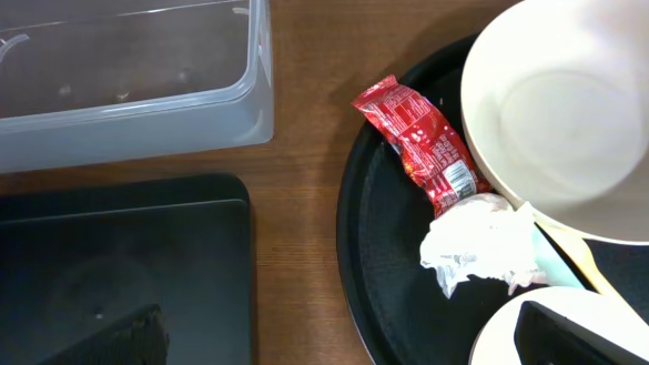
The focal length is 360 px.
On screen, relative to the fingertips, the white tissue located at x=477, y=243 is higher.
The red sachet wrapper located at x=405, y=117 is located 208 mm from the end effector's fingertips.
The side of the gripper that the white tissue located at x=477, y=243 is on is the right.
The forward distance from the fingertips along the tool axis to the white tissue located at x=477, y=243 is 137 mm.
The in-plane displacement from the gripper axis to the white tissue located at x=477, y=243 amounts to 92 mm right and 67 mm down.
